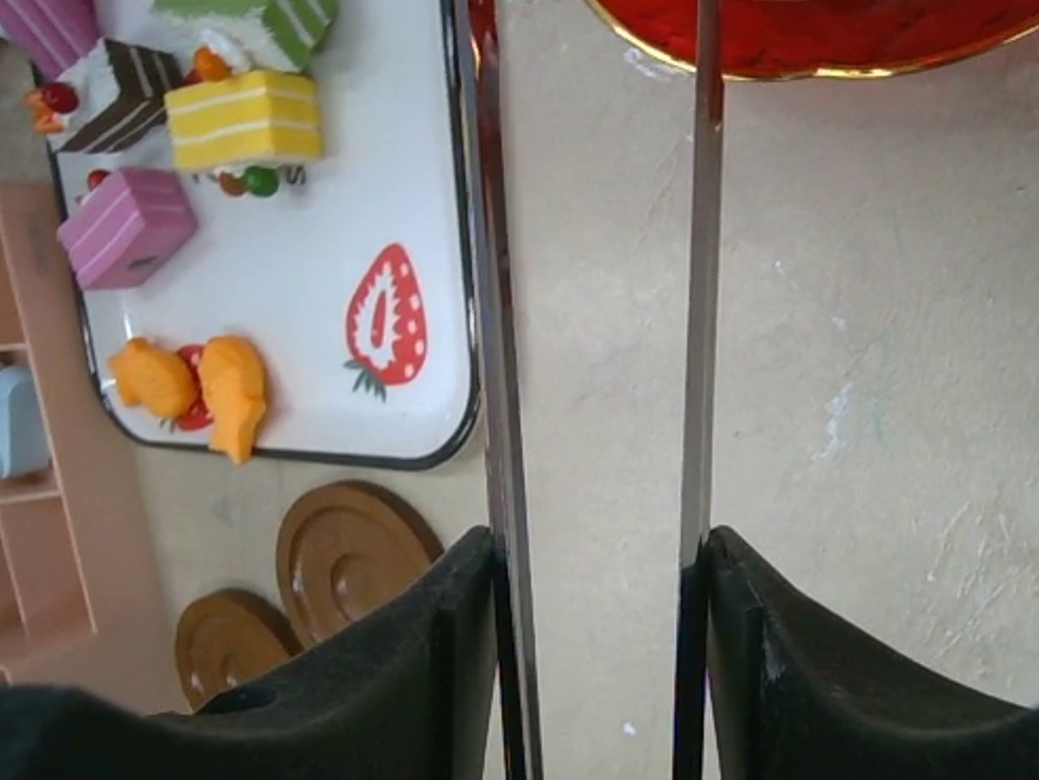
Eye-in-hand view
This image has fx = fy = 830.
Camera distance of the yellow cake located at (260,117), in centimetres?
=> About 33 cm.
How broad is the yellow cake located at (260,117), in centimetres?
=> About 3 cm.
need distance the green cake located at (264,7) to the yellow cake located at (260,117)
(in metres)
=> About 0.04 m.
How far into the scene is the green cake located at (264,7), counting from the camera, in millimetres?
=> About 302 mm.
